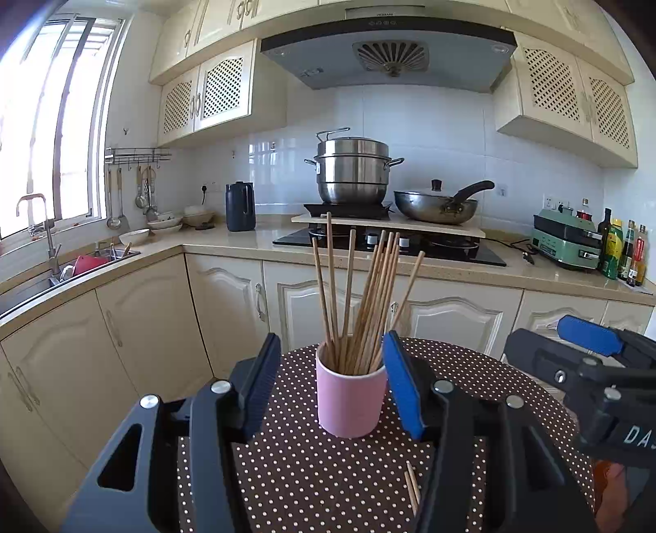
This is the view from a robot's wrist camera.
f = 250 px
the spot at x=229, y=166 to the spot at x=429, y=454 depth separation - 1155 mm.
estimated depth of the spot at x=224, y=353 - 1063 mm.
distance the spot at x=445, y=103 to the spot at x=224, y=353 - 1587 mm.
